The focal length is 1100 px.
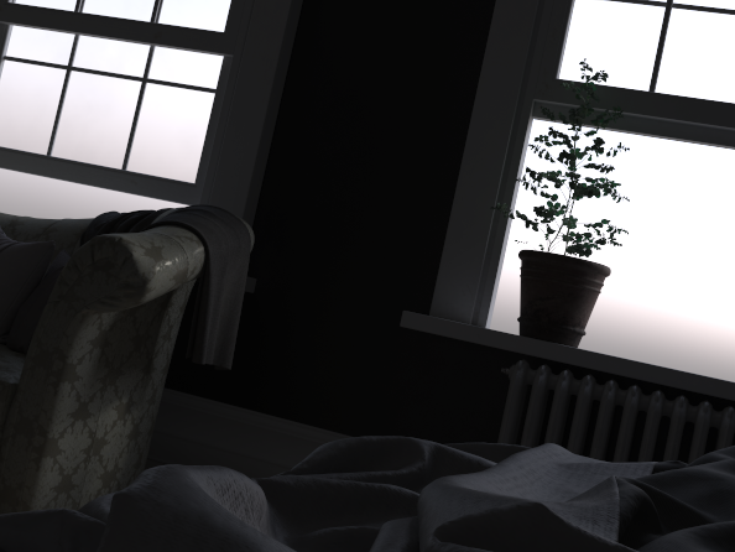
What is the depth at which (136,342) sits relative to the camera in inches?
147

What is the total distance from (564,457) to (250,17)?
3.58 m

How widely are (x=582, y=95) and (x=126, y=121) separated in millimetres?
2166

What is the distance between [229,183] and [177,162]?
0.36m

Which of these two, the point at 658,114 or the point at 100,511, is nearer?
the point at 100,511

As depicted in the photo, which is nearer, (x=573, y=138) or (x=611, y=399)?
(x=611, y=399)

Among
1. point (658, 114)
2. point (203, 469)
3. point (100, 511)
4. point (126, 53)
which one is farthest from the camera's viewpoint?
point (126, 53)

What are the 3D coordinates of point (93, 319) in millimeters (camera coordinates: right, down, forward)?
(-855, 137, 3406)

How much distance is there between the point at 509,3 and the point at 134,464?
245 cm

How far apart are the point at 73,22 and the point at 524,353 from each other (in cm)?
273

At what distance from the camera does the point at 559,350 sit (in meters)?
4.33

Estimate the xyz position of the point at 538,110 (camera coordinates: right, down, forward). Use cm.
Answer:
(73, -70, 468)

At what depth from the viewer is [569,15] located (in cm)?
463

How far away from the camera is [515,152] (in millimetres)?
4632

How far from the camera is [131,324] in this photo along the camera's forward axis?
3666 mm

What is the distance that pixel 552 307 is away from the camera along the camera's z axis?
14.3 feet

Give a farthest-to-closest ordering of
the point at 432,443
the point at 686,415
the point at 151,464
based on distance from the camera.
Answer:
the point at 151,464 → the point at 686,415 → the point at 432,443

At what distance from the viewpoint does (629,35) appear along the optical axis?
180 inches

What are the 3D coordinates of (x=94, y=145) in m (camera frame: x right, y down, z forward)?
(-1.33, -0.64, 5.29)

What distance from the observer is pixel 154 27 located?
16.9ft

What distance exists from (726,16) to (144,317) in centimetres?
263

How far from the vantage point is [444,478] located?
117 cm

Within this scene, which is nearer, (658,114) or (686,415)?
(686,415)
